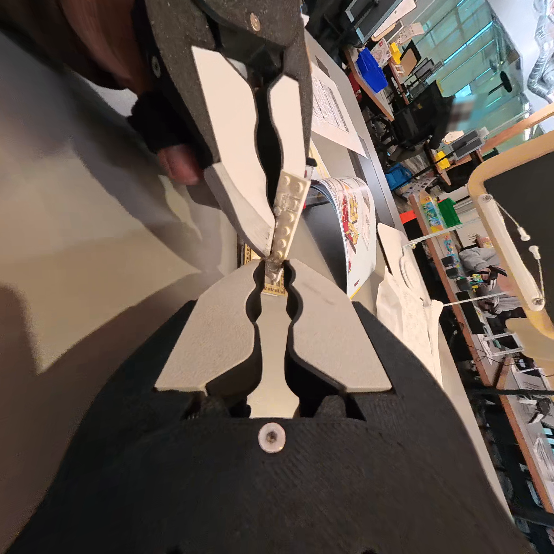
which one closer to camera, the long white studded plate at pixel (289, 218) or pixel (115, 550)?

pixel (115, 550)

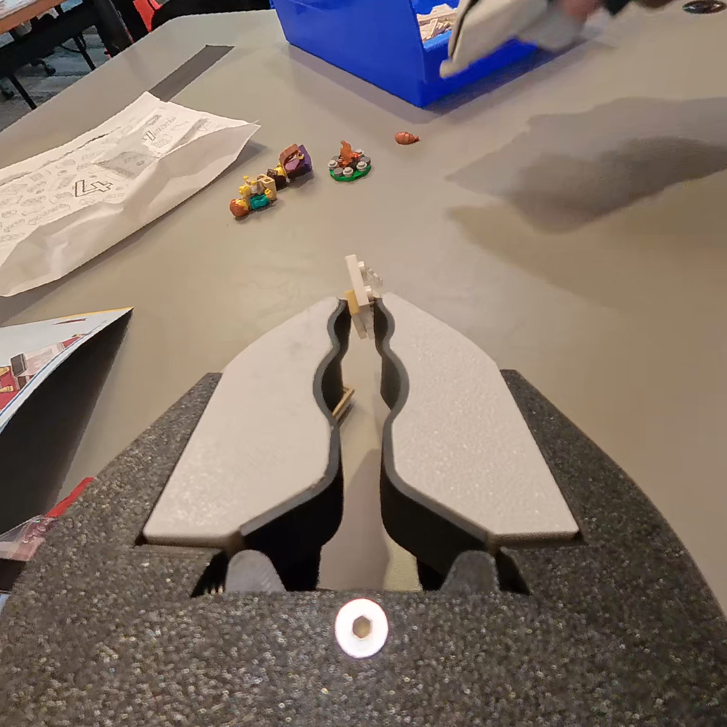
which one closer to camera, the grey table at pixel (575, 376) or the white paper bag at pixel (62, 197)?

the grey table

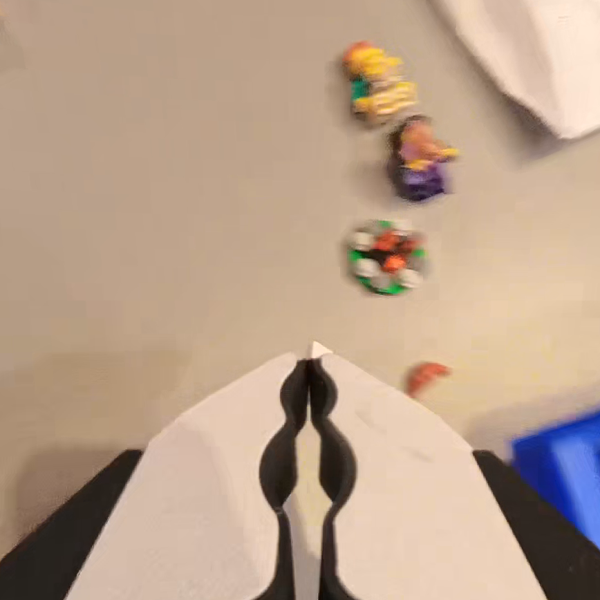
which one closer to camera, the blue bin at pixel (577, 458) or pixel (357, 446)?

pixel (357, 446)

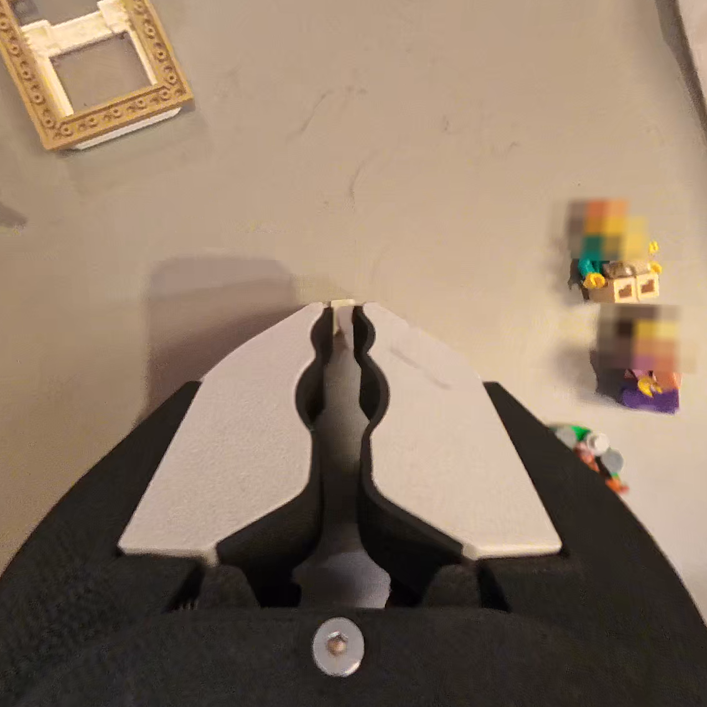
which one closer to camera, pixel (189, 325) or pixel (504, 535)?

pixel (504, 535)

